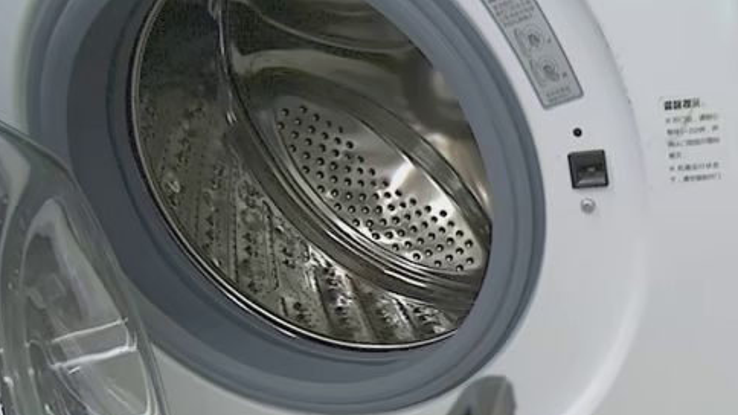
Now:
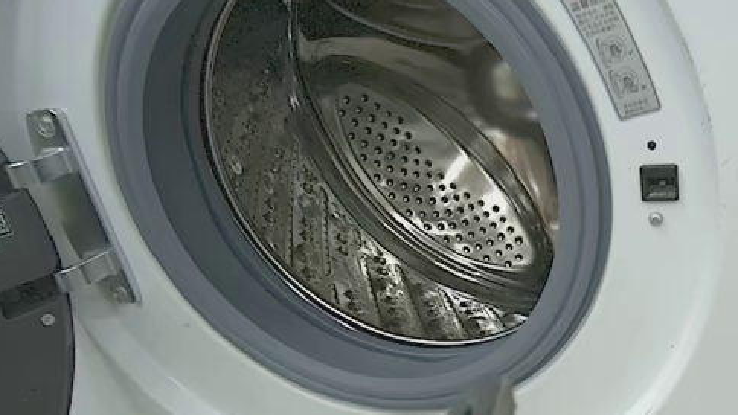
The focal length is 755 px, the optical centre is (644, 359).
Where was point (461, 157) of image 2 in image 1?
[405, 164]
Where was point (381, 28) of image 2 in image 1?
[315, 38]
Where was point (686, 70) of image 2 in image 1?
[604, 55]
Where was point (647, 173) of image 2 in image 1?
[575, 160]
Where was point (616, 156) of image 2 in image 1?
[544, 145]
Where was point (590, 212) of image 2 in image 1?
[523, 204]
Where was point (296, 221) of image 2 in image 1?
[240, 237]
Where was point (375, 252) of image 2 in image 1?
[324, 263]
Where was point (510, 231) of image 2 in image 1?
[459, 235]
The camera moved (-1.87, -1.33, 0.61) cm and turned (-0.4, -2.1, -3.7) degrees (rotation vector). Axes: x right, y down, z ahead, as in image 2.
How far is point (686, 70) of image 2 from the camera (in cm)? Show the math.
In image 1: (604, 55)
Lens distortion: small
Without the rotation = (604, 55) rotated by (0.4, 2.1, 3.7) degrees = (652, 48)
Parallax in x = 652 - 686 = -34 px
Pixels from centre = 652 - 644 = 8 px
Depth = (focal length × move right - pixels from centre × move ahead) / parallax = (755 × (-1.87) - 8 × 0.61) / (-34) = (-1411.85 - 4.88) / (-34) = -1416.73 / (-34) = 41.7 cm
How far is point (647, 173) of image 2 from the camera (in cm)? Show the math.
In image 1: (575, 160)
Lens distortion: small
Without the rotation = (575, 160) rotated by (0.4, 2.1, 3.7) degrees = (616, 152)
Parallax in x = 616 - 647 = -31 px
Pixels from centre = 616 - 644 = -28 px
Depth = (focal length × move right - pixels from centre × move ahead) / parallax = (755 × (-1.87) - (-28) × 0.61) / (-31) = (-1411.85 - (-17.08)) / (-31) = -1394.77 / (-31) = 45.0 cm
